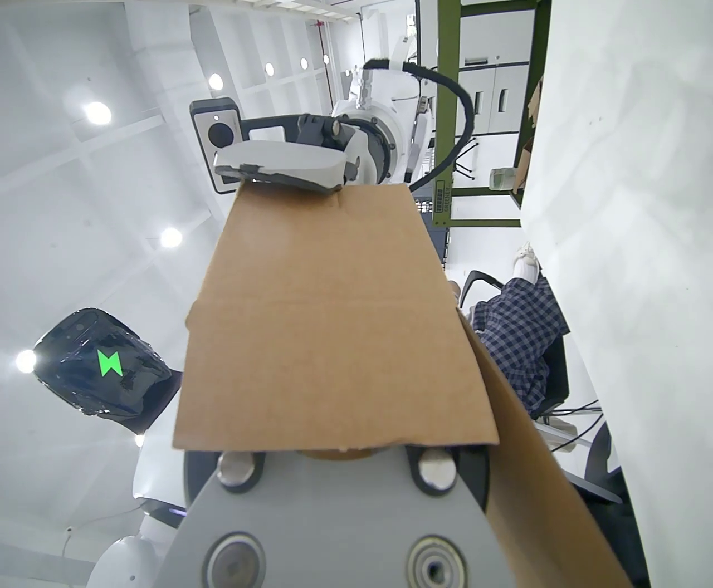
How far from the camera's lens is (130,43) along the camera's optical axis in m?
3.203

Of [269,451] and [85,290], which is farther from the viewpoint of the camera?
[85,290]

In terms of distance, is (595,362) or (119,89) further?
(119,89)

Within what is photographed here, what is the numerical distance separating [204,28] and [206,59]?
40.8cm

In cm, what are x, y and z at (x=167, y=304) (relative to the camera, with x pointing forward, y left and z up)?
(378.1, 265.5, -30.2)

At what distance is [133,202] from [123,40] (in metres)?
2.266

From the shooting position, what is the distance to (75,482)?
2.735 metres

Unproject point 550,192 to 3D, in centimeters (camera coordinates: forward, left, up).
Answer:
(39.7, -31.3, 14.3)

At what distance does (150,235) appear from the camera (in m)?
3.607

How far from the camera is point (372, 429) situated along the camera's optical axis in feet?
0.205

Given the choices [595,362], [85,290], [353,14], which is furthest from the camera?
[353,14]

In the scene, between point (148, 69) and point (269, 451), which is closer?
point (269, 451)

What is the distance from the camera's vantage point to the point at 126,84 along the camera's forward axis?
3342 millimetres

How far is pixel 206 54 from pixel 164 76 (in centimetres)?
86.3

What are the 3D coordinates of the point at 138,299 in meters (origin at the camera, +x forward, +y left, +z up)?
(3.466, 2.850, -0.212)

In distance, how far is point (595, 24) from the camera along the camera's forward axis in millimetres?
240

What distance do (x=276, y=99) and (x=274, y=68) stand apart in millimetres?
580

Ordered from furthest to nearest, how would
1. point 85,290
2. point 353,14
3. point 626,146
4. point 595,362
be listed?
point 353,14 > point 85,290 > point 595,362 > point 626,146

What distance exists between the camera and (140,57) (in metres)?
3.274

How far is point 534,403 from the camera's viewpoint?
23.24 inches

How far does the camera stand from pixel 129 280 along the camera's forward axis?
11.042ft

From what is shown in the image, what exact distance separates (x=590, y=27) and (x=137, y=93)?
5166mm

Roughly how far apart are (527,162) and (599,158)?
1.984ft
